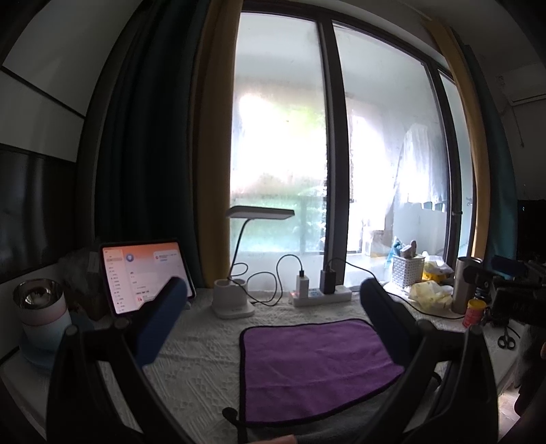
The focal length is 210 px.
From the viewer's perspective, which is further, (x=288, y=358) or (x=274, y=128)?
(x=274, y=128)

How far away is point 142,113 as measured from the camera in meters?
0.48

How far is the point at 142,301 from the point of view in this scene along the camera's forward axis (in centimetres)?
40.7

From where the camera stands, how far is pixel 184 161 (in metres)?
0.52

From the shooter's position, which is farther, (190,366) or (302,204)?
(302,204)

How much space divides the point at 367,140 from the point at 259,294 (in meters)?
0.75

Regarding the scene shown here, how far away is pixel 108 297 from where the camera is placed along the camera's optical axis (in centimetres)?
33.7

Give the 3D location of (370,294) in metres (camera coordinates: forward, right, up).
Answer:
(0.092, 0.050, -0.037)

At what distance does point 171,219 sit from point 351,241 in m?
0.68

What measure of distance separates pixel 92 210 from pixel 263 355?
0.62m

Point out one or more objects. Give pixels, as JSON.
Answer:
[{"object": "small red-labelled jar", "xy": [474, 311]}]

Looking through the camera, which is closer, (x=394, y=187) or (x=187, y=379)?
(x=187, y=379)

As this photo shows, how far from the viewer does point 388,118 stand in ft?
2.62

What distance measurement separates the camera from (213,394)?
0.22m

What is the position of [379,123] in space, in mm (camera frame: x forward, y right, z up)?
(791, 497, 451)

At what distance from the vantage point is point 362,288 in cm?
10.0

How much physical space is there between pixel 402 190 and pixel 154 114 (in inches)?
41.31

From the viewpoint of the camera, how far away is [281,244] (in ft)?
2.56
